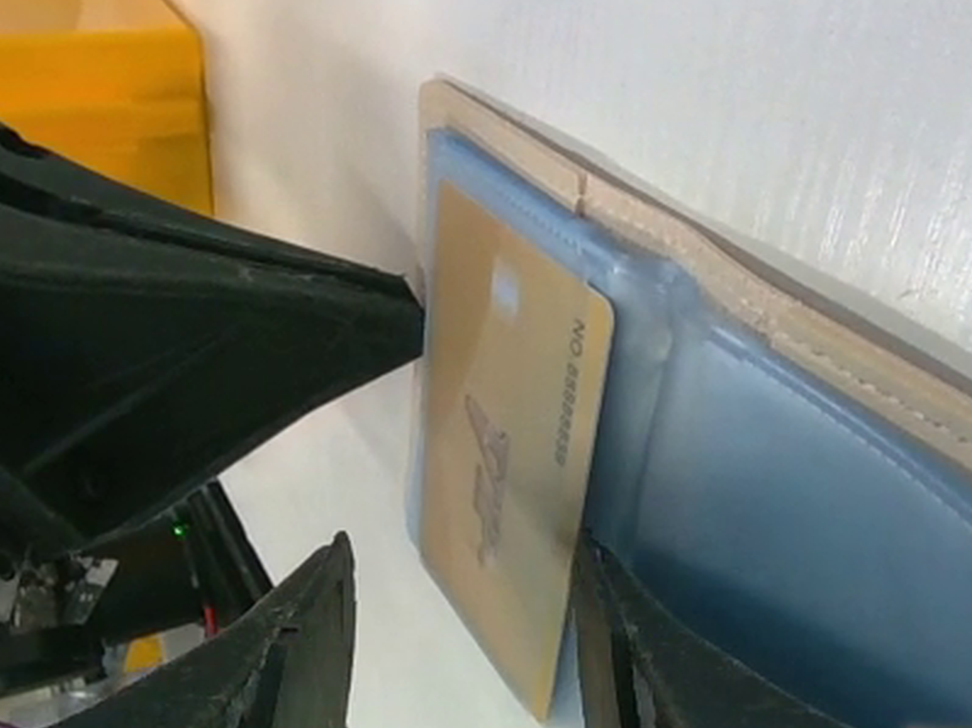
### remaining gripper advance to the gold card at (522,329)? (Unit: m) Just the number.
0.032

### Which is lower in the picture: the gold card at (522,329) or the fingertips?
the fingertips

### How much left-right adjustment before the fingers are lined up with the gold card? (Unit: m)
right: 0.009

